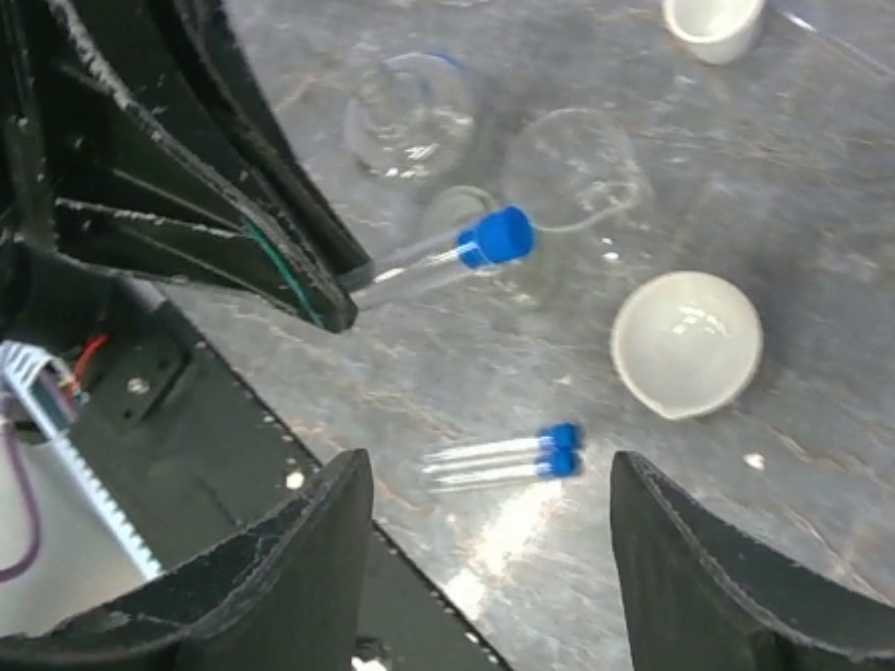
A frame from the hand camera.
(1) If a depth map placed the small white cup near (714, 3) at the distance where the blue cap near (502, 237) really is, would the mapped distance for the small white cup near (714, 3) be too high or too low?
Solution: too low
(2) Pulled directly away from the camera, would the small white cup near (714, 3) lead the way ahead of the blue cap near (502, 237)?
Solution: yes
(3) Rotate this image 180 degrees: would the blue cap near (502, 237) then appear higher than the small white cup near (714, 3)?
Solution: yes
(4) Were this image turned on its side clockwise, would the small white cup near (714, 3) be shown below or above the blue cap near (502, 237)?
Solution: below
(5) Starting at the blue cap near (502, 237) and applying the offset to the small white cup near (714, 3) twice, on which side of the small white cup near (714, 3) do you land, left or right?
Solution: right
(6) To drag a selection box from the center of the small white cup near (714, 3) to the center of the blue cap near (502, 237) in top-origin pixel coordinates, would the y displacement be positive or negative?
Solution: positive
